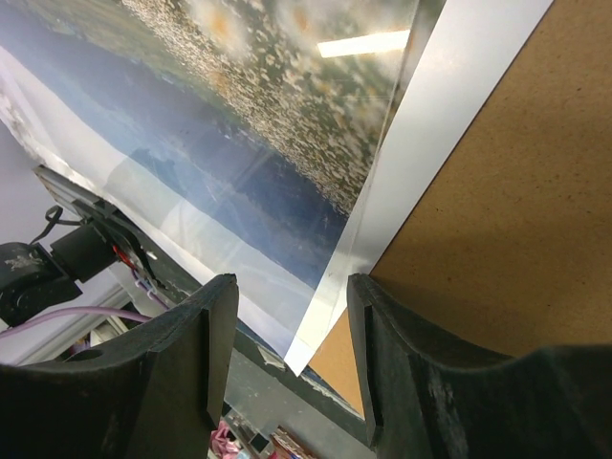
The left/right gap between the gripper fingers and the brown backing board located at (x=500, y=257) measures 5.6 centimetres to the right.
